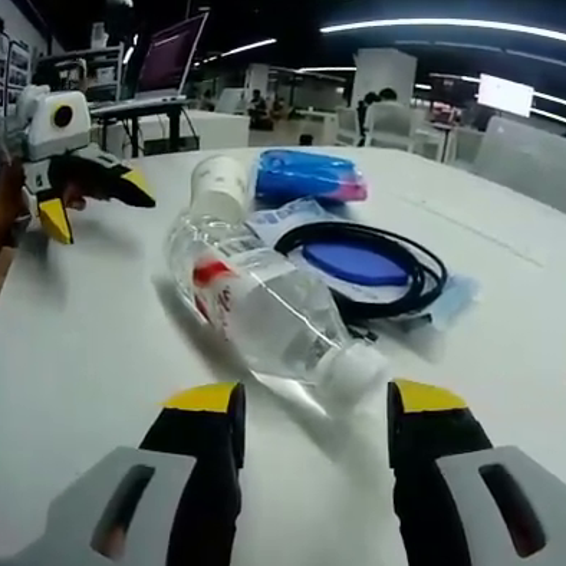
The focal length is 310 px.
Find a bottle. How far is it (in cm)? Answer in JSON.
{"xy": [269, 305], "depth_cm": 14.2}
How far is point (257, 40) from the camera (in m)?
4.406
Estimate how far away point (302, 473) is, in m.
0.109
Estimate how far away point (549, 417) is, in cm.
12.9
